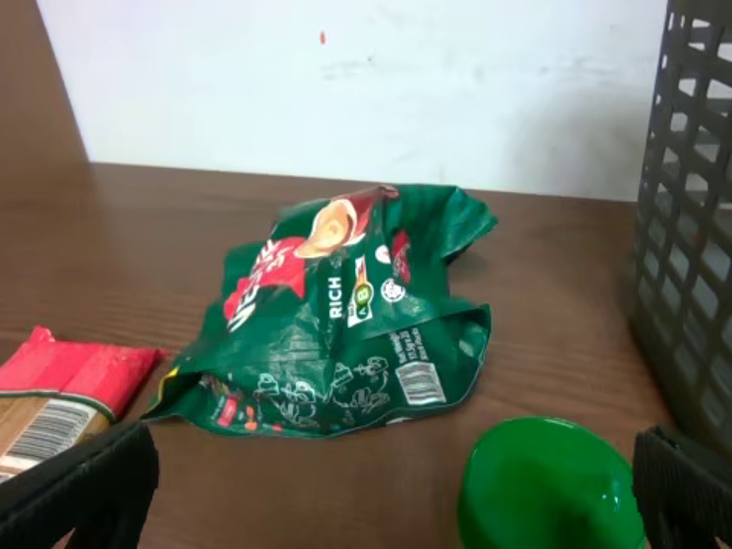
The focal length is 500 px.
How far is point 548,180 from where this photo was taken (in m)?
0.58

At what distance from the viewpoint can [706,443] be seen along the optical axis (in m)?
0.26

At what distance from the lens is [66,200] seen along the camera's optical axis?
2.007 feet

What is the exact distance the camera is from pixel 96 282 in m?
0.46

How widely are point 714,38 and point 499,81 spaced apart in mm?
322

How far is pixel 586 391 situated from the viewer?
32.6 centimetres

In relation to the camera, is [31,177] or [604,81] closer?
[604,81]

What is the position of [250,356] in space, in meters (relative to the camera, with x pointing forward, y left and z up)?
(0.279, 0.063, -0.045)

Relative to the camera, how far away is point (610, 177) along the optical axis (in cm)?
56.2

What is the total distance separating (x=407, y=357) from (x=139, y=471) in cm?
19.1

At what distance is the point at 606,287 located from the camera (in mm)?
426

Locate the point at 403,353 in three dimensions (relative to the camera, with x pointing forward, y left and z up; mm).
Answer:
(271, -21, -43)

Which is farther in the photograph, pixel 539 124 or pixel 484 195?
pixel 484 195

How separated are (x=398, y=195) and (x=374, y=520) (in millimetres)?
195

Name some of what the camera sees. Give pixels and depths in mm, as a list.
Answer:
- green bag (337, 330): 277 mm

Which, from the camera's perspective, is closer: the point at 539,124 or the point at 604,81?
the point at 604,81

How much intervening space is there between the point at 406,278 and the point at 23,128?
1.887 ft

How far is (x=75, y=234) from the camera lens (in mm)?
538
